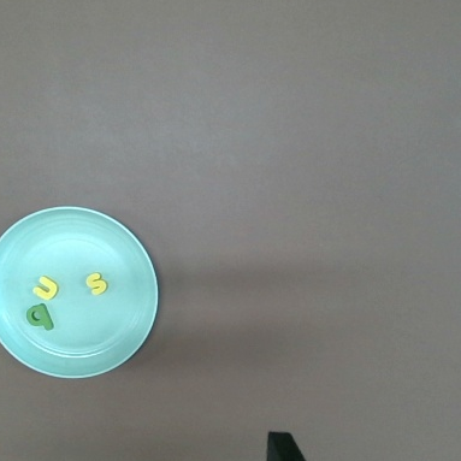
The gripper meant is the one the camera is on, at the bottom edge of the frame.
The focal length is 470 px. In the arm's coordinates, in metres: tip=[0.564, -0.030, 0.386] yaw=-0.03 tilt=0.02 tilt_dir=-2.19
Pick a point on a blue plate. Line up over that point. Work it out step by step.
Blue plate: at (70, 281)
Going straight down, the gripper lands at: (157, 283)
Offset right in the picture ≈ -0.101 m
Offset up in the picture ≈ 0.001 m
Picture right, in the arm's axes = (cos(yaw), sin(yaw)) = (cos(-0.03), sin(-0.03)) = (1.000, -0.030)
Picture up, in the arm's axes = (-sin(yaw), cos(yaw)) = (0.030, 1.000)
Move = offset right × picture right + offset up × picture up = -0.101 × (1.000, -0.030) + 0.001 × (0.030, 1.000) = (-0.101, 0.004) m
New position = tip + move = (0.564, -0.030) + (-0.101, 0.004) = (0.463, -0.026) m
Length of the move = √((-0.101)² + 0.004²) = 0.101 m
Lined up to begin with (within 0.02 m)? 0.101 ≥ 0.02, so no
